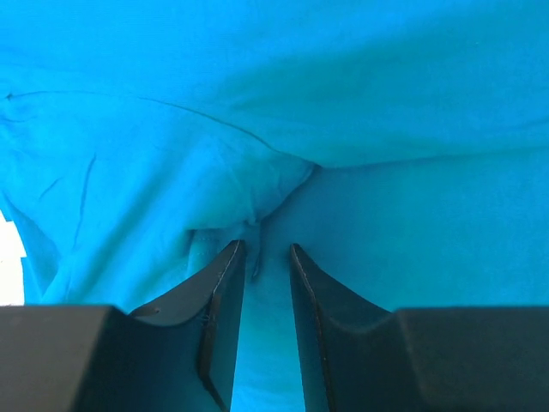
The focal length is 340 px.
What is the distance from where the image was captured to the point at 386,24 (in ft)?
0.343

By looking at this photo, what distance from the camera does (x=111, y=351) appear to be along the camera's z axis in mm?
35

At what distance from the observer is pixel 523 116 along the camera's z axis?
0.101 meters

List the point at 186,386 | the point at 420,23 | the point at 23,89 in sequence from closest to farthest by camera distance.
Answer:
the point at 186,386 → the point at 420,23 → the point at 23,89

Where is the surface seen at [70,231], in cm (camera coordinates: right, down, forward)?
(-11.8, 1.3, 19.9)

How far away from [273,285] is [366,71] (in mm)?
99

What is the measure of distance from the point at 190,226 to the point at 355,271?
0.077 metres

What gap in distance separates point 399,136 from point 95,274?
189 mm

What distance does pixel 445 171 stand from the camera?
116 millimetres

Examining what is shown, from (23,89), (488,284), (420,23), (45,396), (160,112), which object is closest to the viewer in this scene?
(45,396)

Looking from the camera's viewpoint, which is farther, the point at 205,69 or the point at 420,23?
the point at 205,69

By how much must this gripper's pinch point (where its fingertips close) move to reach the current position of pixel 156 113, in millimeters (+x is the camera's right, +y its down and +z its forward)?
(-49, -61, 2)

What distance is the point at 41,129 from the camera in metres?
0.179

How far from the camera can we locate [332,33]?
0.112 metres

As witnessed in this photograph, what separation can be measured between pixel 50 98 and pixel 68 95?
0.013 meters

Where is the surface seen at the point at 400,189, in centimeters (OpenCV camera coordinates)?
(4.9, -0.7, 12.3)

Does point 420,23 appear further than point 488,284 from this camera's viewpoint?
No

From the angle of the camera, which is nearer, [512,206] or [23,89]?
[512,206]

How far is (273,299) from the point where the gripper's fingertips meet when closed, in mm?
29

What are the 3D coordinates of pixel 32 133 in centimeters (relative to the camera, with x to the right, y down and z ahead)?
(-13.0, -4.2, 18.3)

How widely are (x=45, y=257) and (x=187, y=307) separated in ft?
0.615

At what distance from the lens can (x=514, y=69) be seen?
0.098 meters

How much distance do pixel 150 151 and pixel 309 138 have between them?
0.079 metres

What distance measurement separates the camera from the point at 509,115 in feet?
0.334

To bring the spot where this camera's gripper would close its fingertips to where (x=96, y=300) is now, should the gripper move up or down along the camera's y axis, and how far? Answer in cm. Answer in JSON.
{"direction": "down", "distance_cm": 4.2}

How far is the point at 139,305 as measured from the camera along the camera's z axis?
200mm

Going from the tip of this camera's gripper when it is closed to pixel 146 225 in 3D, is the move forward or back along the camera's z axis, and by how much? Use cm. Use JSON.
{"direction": "forward", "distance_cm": 2.8}
